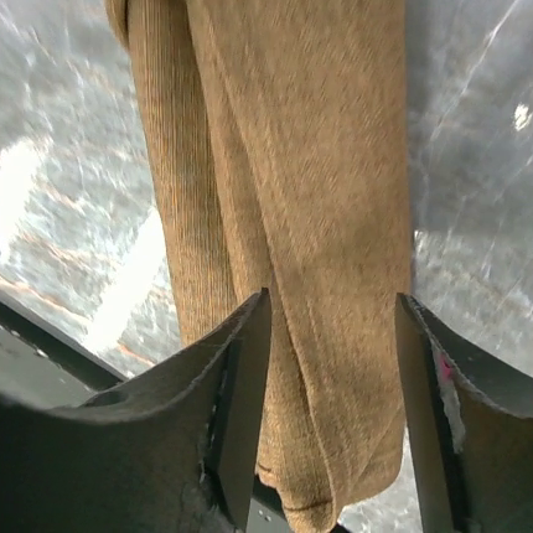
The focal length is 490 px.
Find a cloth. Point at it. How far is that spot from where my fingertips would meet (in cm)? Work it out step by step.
Where the fingertips would meet: at (332, 304), depth: about 14.9 cm
Cloth: at (264, 42), depth: about 14.0 cm
Ahead = object depth - fingertip depth = 14.0 - 14.9 = -0.9 cm
Right of the fingertips: about -1.9 cm
Down from the fingertips: about -7.7 cm
Total distance = sqrt(ahead^2 + right^2 + down^2) = sqrt((-0.9)^2 + (-1.9)^2 + (-7.7)^2) = 8.0 cm
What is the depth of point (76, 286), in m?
0.228
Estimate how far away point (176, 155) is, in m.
0.162
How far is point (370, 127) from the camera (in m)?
0.147
